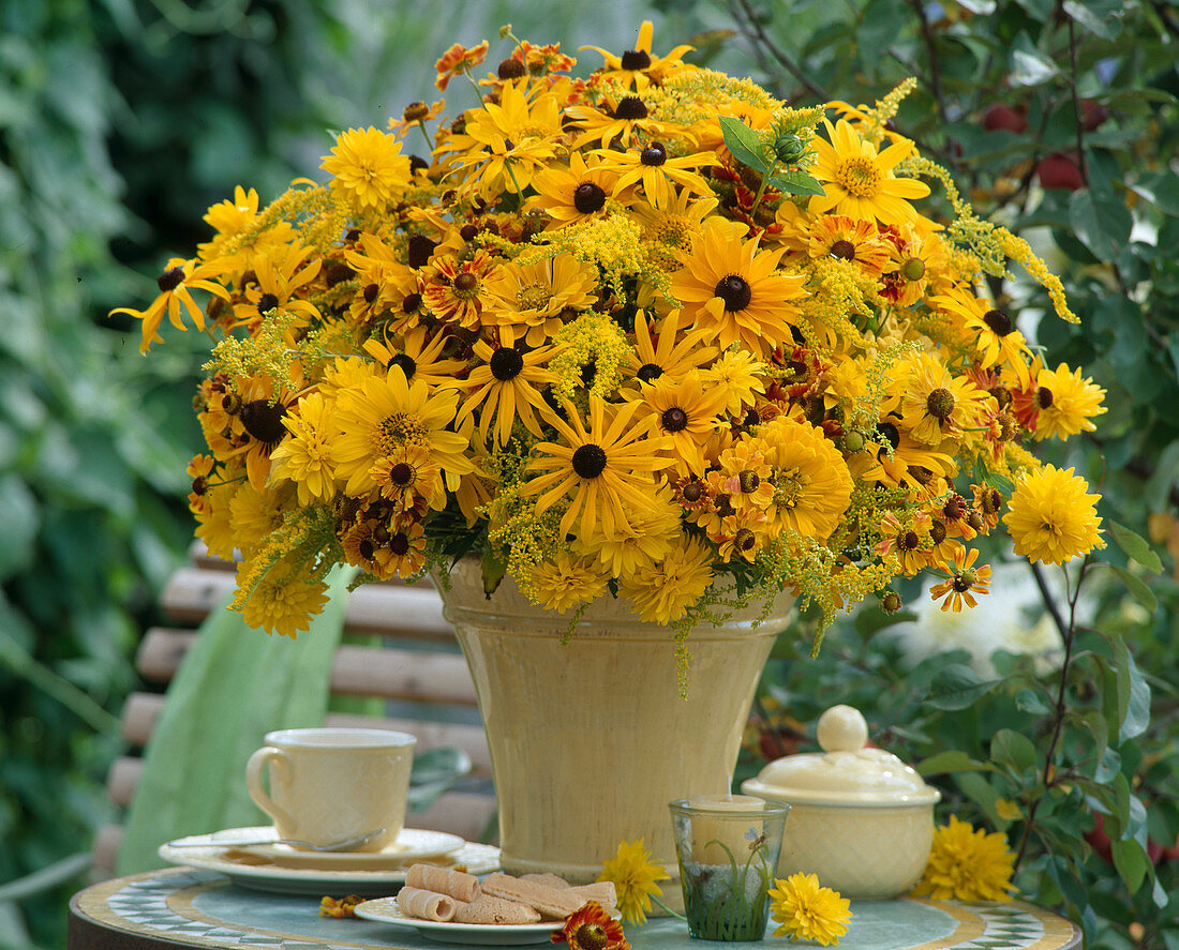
Of the saucer and the yellow flower bouquet, the one nearer the lens is the yellow flower bouquet.
The cream glazed vase appears at a camera distance of 41.3 in.
The estimated distance from the saucer at (362, 860) to the cream glazed vase at (601, 722) is 7.6 in.
The sugar bowl lid is at a depth of 44.1 in.
The distance from the camera to the small plate at (310, 877) comes out to 43.2 in.
